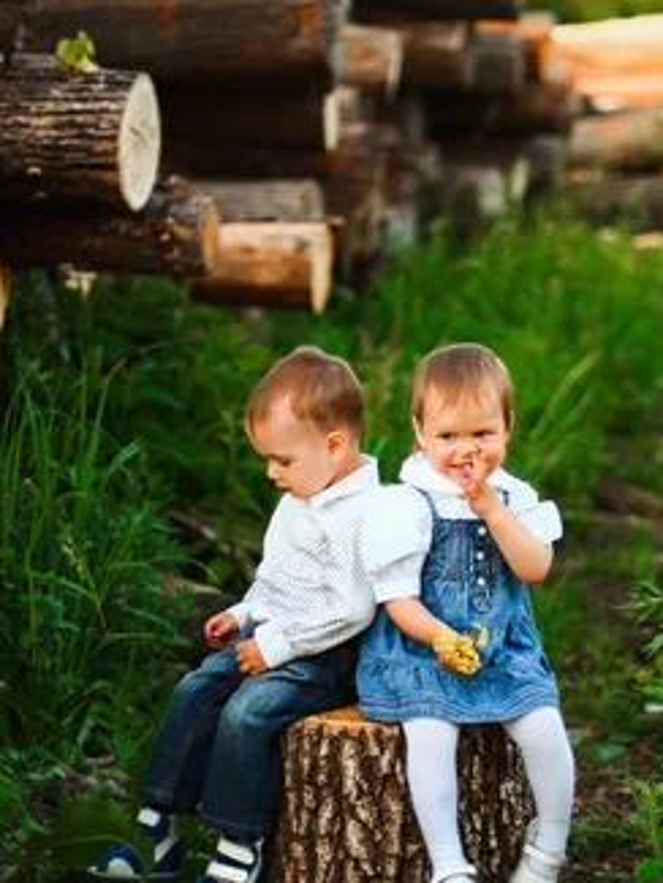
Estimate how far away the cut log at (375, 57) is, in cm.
857.0
